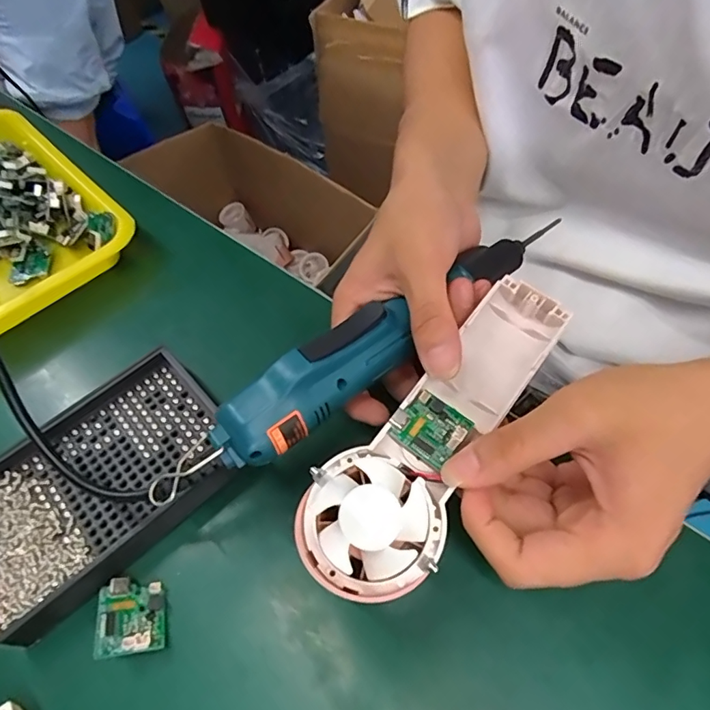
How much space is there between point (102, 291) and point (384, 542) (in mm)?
279

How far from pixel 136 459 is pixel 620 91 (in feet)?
1.068

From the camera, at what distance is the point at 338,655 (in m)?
0.225

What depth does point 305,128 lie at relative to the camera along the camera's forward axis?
1362mm

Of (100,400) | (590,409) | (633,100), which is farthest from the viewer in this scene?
(100,400)

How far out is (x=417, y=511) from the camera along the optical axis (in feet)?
0.689

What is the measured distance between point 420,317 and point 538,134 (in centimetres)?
17.0

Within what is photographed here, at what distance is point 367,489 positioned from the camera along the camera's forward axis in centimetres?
21.0

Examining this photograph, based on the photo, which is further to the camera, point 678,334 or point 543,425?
point 678,334

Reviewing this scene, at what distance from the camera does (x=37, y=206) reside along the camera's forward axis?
1.244 ft

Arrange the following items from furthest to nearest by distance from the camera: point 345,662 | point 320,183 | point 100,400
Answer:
point 320,183
point 100,400
point 345,662

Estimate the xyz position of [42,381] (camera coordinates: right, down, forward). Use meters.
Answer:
(-0.201, 0.017, 0.312)

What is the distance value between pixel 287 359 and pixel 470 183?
0.521ft

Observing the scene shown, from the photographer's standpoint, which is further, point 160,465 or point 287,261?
point 287,261

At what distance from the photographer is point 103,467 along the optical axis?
26.5 centimetres

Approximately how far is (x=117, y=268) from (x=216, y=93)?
1242mm

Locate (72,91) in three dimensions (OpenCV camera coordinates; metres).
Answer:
(-0.398, -0.371, 0.682)

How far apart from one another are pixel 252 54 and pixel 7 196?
1135 millimetres

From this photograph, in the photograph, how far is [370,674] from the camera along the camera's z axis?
0.721ft

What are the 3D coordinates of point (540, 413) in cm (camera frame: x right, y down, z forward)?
(7.9, 2.5, 20.7)

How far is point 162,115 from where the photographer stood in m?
1.512

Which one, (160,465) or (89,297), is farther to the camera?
(89,297)

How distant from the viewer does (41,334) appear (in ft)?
1.116
